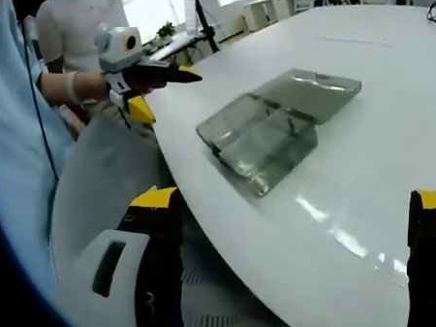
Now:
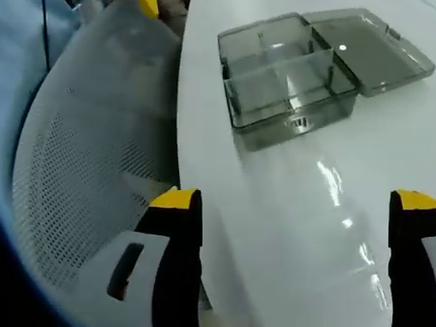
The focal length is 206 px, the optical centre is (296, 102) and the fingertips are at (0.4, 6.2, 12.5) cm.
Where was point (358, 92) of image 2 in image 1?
[314, 124]
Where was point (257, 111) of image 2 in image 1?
[249, 170]
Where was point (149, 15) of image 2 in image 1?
[143, 120]
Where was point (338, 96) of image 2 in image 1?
[299, 134]
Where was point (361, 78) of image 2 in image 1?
[314, 115]
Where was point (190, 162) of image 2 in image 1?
[214, 226]
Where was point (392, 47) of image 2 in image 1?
[325, 86]
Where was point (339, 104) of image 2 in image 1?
[303, 139]
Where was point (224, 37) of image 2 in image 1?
[200, 128]
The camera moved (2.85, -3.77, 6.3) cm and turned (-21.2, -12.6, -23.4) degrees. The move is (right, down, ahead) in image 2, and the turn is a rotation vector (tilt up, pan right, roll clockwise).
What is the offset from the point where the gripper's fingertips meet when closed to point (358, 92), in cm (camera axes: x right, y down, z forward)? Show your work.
Same point in image 1: (314, 124)
Lens distortion: small
With the camera's turn undone = (314, 124) rotated by (21.2, 12.6, 23.4) degrees = (367, 63)
Disparity in y = 63 - 92 = -29 px
Pixels from centre = 63 - 102 = -39 px
Depth = (focal length · move down - pixels from centre · move ahead) / disparity = (206 · (-3.77) - (-39) · 6.3) / (-29) = (-776.62 - (-245.7)) / (-29) = -530.92 / (-29) = 18.3 cm
Right of the camera ≈ 5.8 cm
Down from the camera ≈ -0.9 cm
From the fingertips = (right, down, depth) - fingertips = (5.8, -0.9, 18.3) - (0.4, 6.2, 12.5) = (5.4, -7.1, 5.8) cm
Would the fingertips close on that exact spot? no
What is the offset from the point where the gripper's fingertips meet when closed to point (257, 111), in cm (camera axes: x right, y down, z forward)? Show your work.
Same point in image 1: (249, 170)
Lens distortion: too large to triangulate
Depth by eye ≈ 22.3 cm
Right of the camera = (x - centre x) · depth / focal length = (257 - 296) · 22.3 / 206 = -4.2 cm
Down from the camera = (y - centre y) · depth / focal length = (111 - 102) · 22.3 / 206 = 1.0 cm
From the fingertips = (right, down, depth) - fingertips = (-4.2, 1.0, 22.3) - (0.4, 6.2, 12.5) = (-4.6, -5.2, 9.8) cm
Would the fingertips close on that exact spot? no
